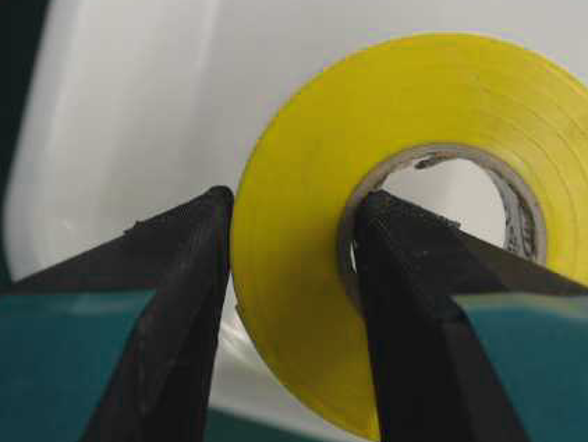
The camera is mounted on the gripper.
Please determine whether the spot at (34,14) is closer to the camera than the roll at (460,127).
No.
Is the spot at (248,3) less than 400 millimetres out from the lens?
Yes.
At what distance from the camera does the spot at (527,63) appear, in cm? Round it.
14
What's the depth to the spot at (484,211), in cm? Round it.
22
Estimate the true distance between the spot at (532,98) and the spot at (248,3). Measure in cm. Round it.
10
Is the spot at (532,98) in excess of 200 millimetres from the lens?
No.
